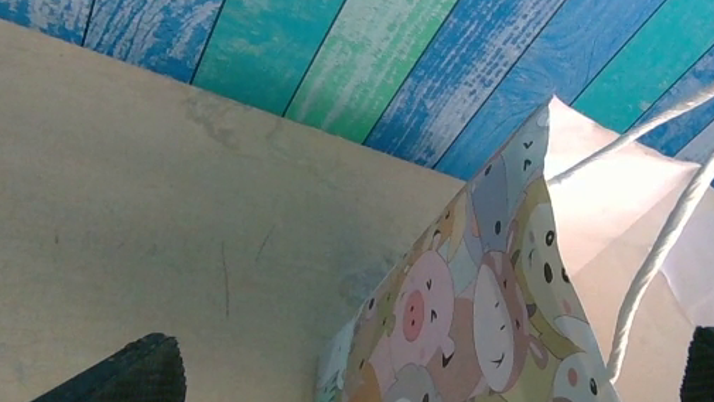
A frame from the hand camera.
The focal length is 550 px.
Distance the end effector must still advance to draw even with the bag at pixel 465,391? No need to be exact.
8 centimetres

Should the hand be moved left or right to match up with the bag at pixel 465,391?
right

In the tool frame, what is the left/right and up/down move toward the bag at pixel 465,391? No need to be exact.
right: 1 centimetre, down: 10 centimetres

